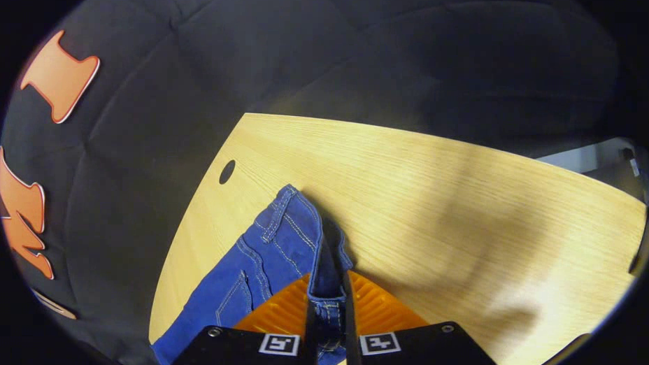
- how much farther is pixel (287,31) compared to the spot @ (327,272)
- 0.274 meters
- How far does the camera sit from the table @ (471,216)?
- 0.125 meters
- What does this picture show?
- A gripper with orange fingers is holding a pair of blue jeans on a light wooden table, with dark fabric behind it.
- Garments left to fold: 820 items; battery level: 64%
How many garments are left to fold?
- There are 820 items left to fold.
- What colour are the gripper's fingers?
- orange
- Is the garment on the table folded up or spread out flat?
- folded up
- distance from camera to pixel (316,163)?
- 0.254 meters
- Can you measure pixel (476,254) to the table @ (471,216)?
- 0.030 meters
